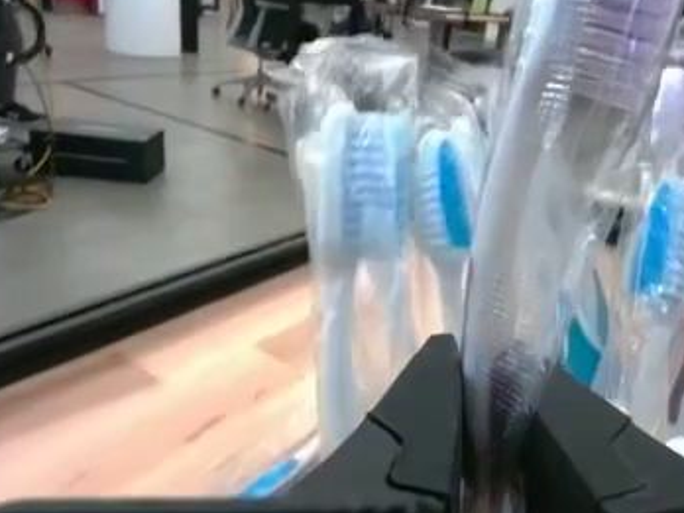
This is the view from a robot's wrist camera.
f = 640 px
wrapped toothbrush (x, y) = 572,114
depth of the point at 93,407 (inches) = 13
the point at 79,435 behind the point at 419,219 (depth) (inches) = 7
